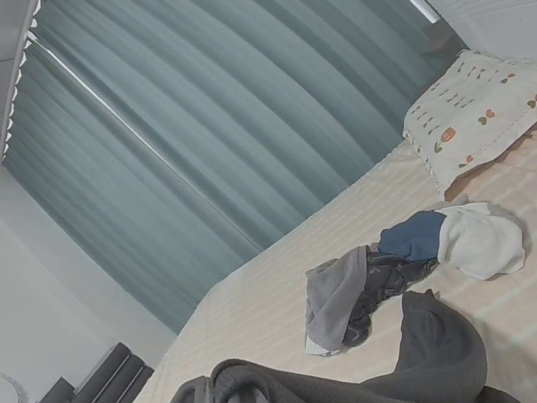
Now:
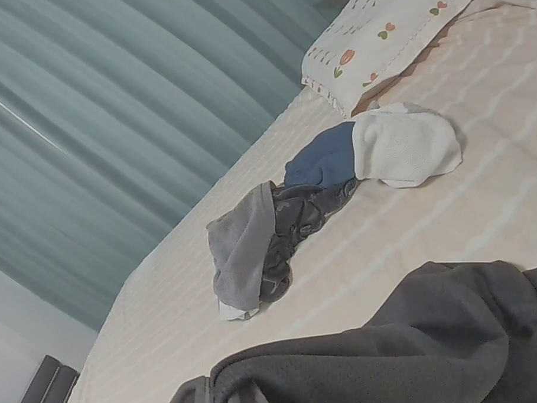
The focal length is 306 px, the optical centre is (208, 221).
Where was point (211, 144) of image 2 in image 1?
[308, 177]
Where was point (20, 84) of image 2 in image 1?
[135, 99]
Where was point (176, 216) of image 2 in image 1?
[267, 240]
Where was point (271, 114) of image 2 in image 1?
[369, 156]
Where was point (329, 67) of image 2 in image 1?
[431, 138]
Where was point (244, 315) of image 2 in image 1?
[326, 353]
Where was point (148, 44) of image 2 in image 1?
[259, 77]
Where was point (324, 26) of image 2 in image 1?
[429, 79]
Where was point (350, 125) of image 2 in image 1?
[441, 218]
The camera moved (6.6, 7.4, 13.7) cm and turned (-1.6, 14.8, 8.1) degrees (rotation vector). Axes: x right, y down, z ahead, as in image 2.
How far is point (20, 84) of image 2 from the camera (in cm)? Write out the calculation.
In image 1: (135, 99)
Lens distortion: too large to triangulate
Depth ≈ 162.2 cm
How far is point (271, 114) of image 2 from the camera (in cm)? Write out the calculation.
In image 1: (369, 156)
Lens distortion: too large to triangulate
Depth ≈ 157.4 cm
